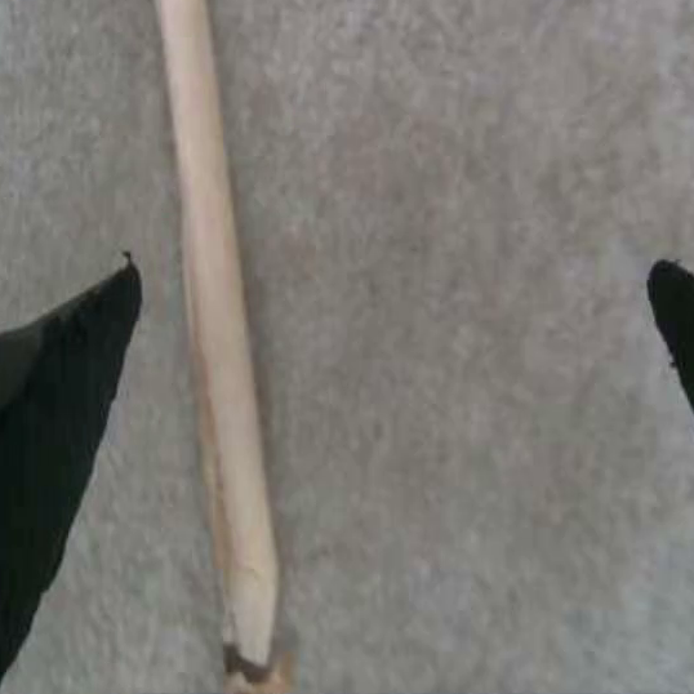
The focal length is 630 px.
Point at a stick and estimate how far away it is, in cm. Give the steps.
Position in the image: (212, 250)
Opposite edges: (183, 263), (240, 256)
Apparent size = sqrt((240 - 183)^2 + (263 - 256)^2) = 57 px
Actual size ≈ 1.7 cm
Depth = focal length * actual size / apparent size = 630 * 1.7 / 57 = 18.8 cm
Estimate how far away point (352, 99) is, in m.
0.19
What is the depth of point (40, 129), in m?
0.19
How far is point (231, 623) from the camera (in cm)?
19.7
